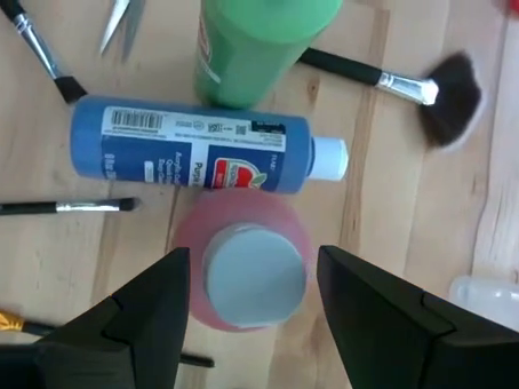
How far must I translate sideways so my jaws align with the fan-headed brush located at <400, 82>? Round it. Answer: Estimate: 4 in to the right.
How far must I translate sideways so my jaws align with the blue bottle? Round it. Answer: Estimate: 1 in to the left.
How far must I translate sideways so my jaws align with the dark-handled brush located at <29, 208>? Round it. Answer: Estimate: 5 in to the left.
How far ahead, along the approach direction, is the dark-handled brush located at <29, 208> from the gripper fingers? Round it. Answer: Roughly 5 in ahead of the tips.
How far forward of the tool tip is the fan-headed brush located at <400, 82>, along the tool axis? Round it. Answer: It's 7 in.
how far away is the white cap from the camera in this shot
Round it. Answer: 4 in.
